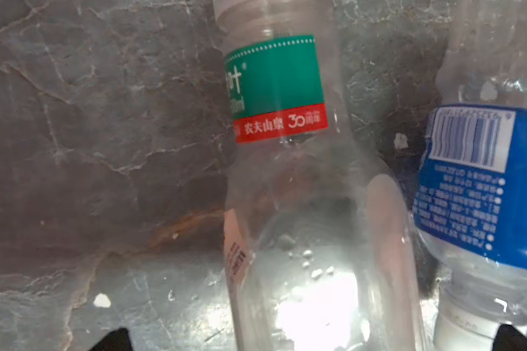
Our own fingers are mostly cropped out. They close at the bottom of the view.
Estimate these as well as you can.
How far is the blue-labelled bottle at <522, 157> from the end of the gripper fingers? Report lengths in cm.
8

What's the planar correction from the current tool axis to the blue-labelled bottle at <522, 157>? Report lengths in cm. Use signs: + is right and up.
(7, 3)

